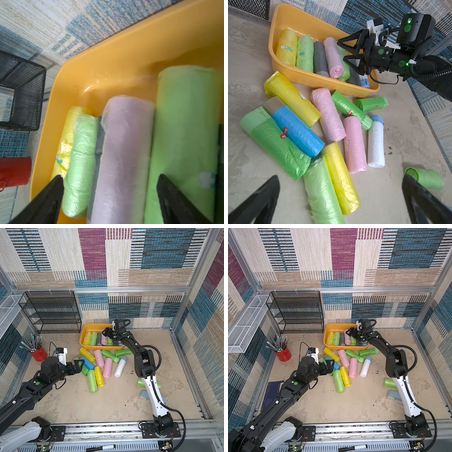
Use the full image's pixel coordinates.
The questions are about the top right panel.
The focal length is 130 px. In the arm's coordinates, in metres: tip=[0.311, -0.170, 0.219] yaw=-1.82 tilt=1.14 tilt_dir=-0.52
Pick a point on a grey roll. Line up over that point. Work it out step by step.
Grey roll: pixel (321, 58)
Where the gripper would land: (289, 192)
Error right in the picture ≈ 0.006 m
Error up in the picture ≈ 0.309 m
Picture right, in the arm's axes = (cos(yaw), sin(yaw)) = (cos(-1.82), sin(-1.82)) = (-0.247, -0.969)
Picture up, in the arm's axes = (-sin(yaw), cos(yaw)) = (0.969, -0.247)
Move = error right · picture right + error up · picture up = 0.006 · (-0.247, -0.969) + 0.309 · (0.969, -0.247) = (0.298, -0.082) m
Target = tip + move = (0.311, -0.170) + (0.298, -0.082) = (0.609, -0.252) m
Distance to move = √(0.298² + (-0.082)²) = 0.309 m
Lined up before the move (within 0.02 m)? 0.309 ≥ 0.02, so no
